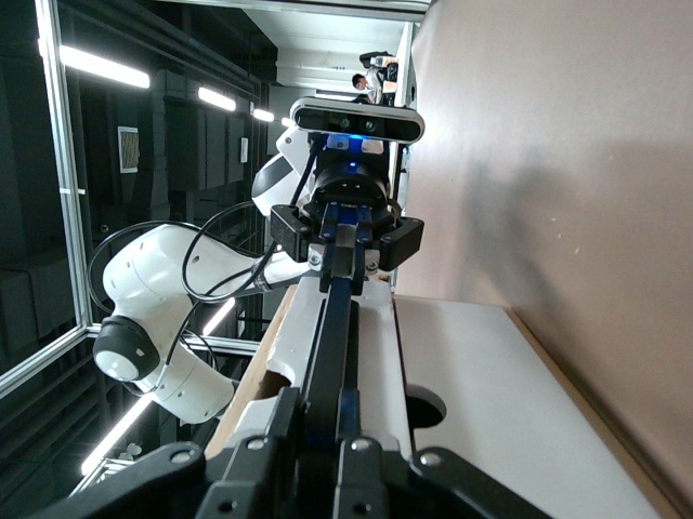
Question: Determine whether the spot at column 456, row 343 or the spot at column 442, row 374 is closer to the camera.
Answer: spot at column 442, row 374

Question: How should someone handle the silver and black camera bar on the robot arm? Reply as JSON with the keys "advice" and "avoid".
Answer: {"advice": "hold it by its outer casing and support the cable", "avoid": "touching the lenses on the front"}

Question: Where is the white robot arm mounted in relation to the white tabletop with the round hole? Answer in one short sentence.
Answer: The white robot arm is next to the white tabletop, beyond its wooden edge.

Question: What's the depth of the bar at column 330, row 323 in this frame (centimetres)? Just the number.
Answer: 20.3

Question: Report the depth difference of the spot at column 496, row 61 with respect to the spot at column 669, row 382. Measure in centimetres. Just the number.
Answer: 31.5

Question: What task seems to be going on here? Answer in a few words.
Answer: No clear task; the gripper isn't visibly holding anything.

